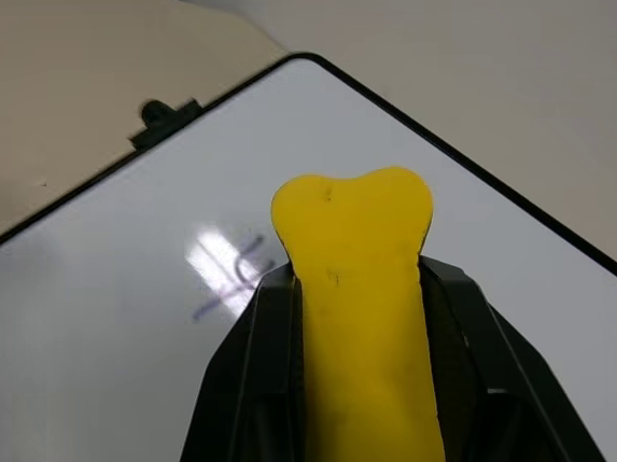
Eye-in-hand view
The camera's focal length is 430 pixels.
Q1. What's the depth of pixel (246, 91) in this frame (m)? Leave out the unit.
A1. 0.181

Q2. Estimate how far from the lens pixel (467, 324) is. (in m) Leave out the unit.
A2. 0.071

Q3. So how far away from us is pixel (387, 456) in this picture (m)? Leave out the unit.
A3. 0.075

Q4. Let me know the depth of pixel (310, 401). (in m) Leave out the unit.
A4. 0.081

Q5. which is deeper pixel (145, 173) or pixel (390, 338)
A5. pixel (145, 173)

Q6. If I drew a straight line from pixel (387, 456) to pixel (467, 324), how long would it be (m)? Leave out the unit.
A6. 0.028

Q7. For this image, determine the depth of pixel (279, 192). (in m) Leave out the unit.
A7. 0.101

